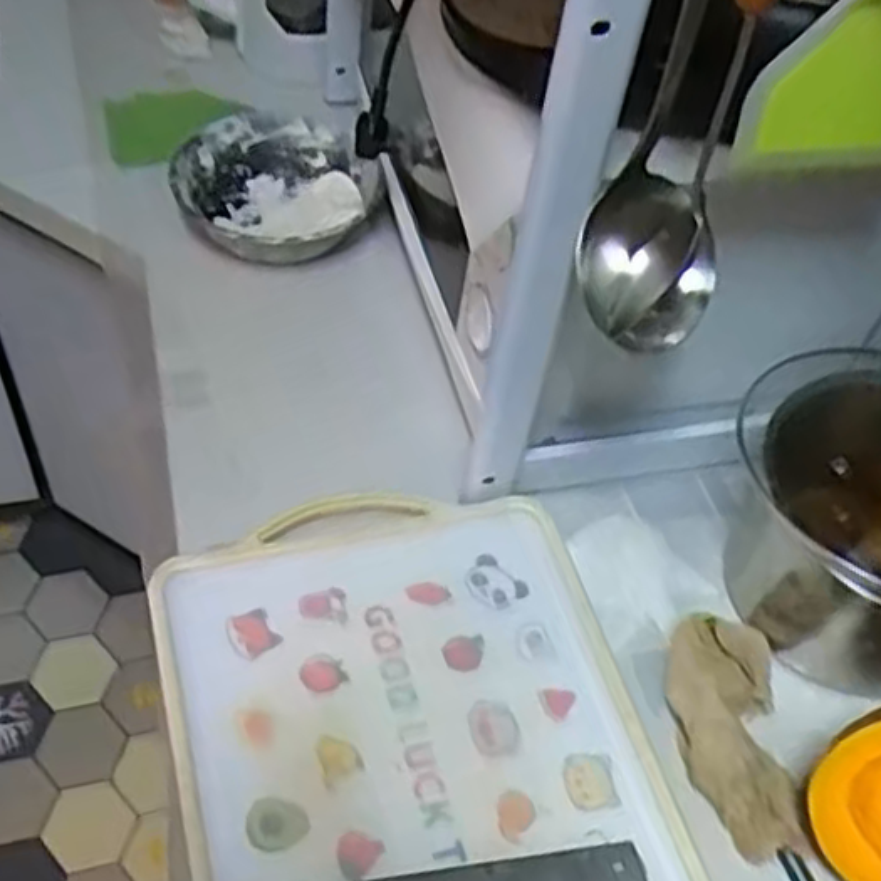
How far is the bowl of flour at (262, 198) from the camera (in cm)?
90.3
